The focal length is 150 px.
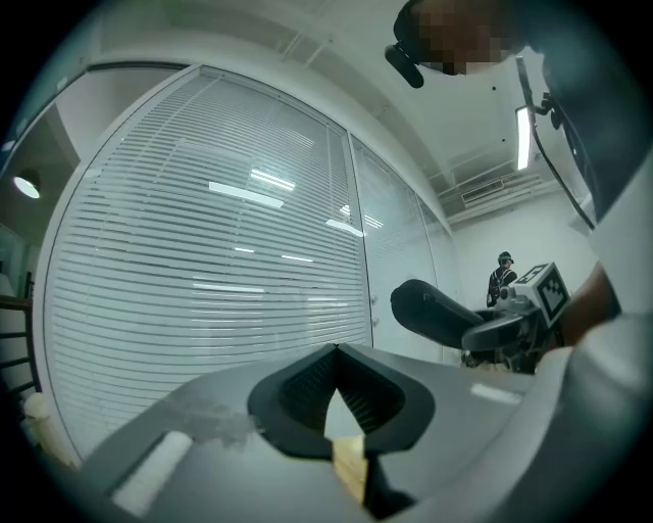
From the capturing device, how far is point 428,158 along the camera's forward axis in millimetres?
2100

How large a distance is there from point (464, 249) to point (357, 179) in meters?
3.482

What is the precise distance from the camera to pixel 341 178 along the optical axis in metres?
0.783

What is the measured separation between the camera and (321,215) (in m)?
0.635

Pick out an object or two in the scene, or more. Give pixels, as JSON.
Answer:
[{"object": "distant person", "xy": [503, 273]}, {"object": "case", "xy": [434, 311]}]

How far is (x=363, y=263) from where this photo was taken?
28.30 inches

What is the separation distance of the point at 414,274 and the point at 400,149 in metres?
1.930

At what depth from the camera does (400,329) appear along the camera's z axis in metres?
0.789

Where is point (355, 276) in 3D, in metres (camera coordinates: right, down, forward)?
(0.124, 0.058, 0.674)

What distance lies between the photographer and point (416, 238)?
1.263 m

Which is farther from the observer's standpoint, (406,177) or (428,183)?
(428,183)

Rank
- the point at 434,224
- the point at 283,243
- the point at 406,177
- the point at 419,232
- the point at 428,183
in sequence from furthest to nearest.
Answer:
the point at 428,183 → the point at 434,224 → the point at 406,177 → the point at 419,232 → the point at 283,243

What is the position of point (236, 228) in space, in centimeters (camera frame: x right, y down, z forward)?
(-27.6, -10.6, 42.0)

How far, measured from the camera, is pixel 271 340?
41.2 cm

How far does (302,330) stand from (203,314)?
296mm

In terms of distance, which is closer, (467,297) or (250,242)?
(250,242)

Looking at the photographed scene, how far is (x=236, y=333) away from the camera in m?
0.359

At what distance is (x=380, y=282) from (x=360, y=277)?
0.441ft
